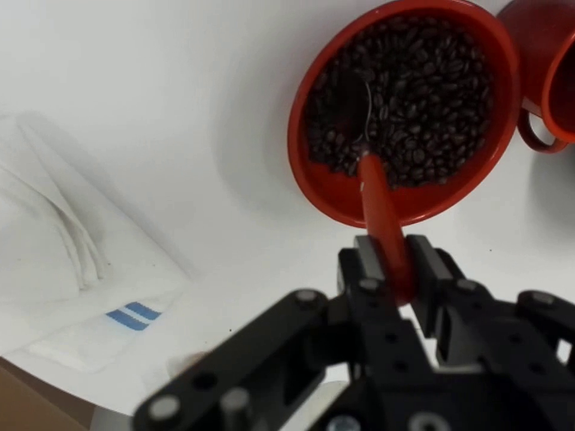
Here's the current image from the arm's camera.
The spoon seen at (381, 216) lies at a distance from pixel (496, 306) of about 6 centimetres.
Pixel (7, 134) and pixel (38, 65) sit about 5 centimetres from each other.
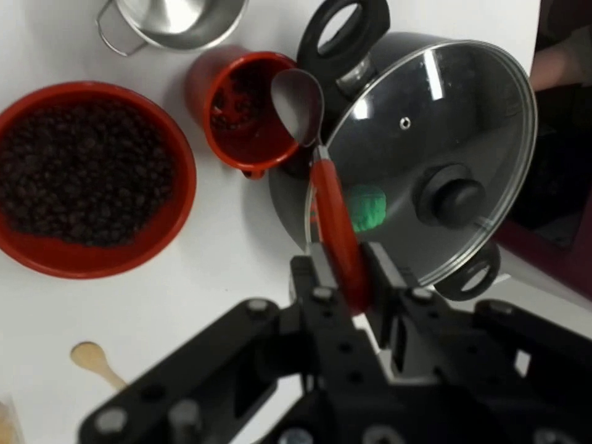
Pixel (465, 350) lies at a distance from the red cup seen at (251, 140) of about 31 centimetres.
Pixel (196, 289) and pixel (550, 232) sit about 109 centimetres from each other.
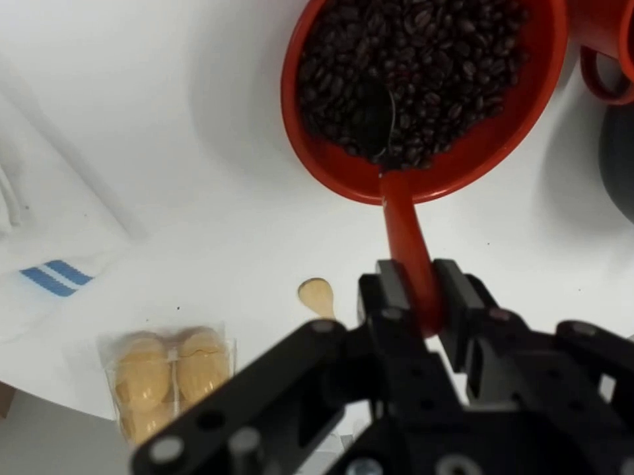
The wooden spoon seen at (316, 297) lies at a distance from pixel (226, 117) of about 19 centimetres.
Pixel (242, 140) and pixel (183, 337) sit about 20 centimetres from each other.
